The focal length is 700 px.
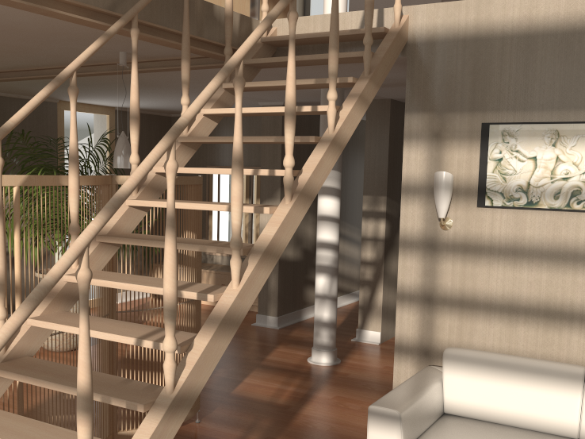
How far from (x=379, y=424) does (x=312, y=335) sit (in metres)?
3.94

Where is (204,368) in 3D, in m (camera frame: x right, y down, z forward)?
(-0.34, 0.57, 2.68)

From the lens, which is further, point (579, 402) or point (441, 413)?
point (441, 413)

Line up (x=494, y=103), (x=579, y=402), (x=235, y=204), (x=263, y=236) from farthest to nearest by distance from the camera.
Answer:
(x=494, y=103), (x=579, y=402), (x=263, y=236), (x=235, y=204)

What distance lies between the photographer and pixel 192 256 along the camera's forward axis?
173 inches

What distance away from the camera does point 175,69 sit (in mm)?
5147

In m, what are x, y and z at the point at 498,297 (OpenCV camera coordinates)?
(1.22, 0.46, 4.14)

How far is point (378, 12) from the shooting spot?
4.43 meters

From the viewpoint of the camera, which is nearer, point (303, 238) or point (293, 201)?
point (293, 201)

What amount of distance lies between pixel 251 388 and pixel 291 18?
3168 millimetres

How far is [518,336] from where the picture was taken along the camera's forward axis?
13.4ft

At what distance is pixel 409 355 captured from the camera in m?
4.43

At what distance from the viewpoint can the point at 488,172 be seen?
163 inches

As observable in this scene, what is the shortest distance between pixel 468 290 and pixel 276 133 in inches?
145

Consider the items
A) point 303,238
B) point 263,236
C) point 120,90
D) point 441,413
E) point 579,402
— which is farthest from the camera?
point 303,238

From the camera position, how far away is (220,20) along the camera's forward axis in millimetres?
4464

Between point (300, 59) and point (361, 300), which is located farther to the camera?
point (361, 300)

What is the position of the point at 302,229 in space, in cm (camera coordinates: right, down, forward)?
(11, 12, 794)

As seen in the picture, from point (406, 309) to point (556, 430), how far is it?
1199 millimetres

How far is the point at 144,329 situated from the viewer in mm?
2919

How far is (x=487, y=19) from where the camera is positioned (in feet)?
13.5

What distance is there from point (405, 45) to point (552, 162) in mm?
1137

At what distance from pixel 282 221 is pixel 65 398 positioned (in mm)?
2829
